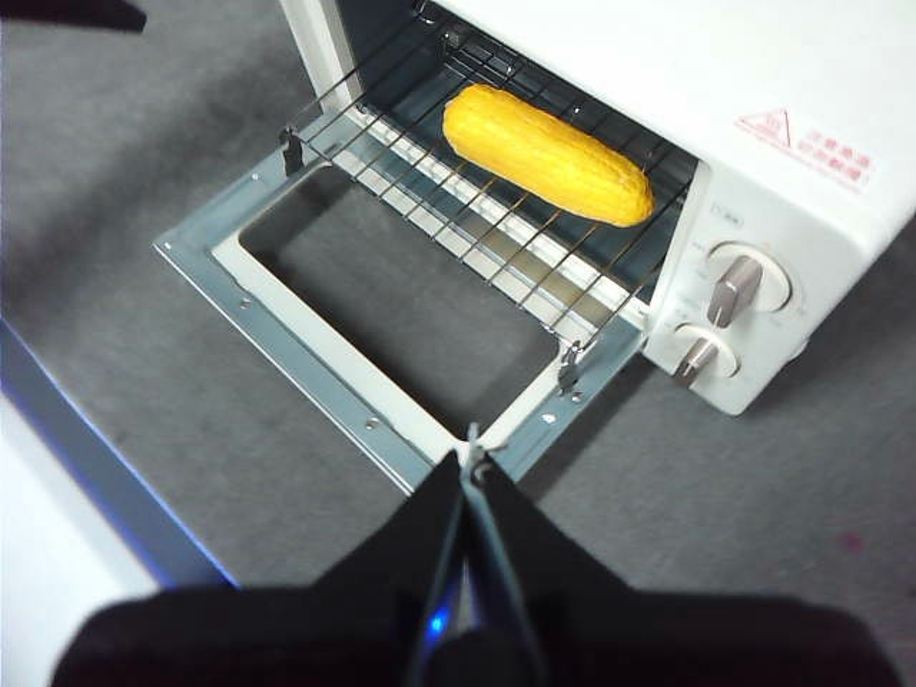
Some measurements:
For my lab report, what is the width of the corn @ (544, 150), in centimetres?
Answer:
4.1 cm
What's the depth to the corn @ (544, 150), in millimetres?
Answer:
356 mm
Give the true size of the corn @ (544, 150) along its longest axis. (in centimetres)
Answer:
13.3 cm
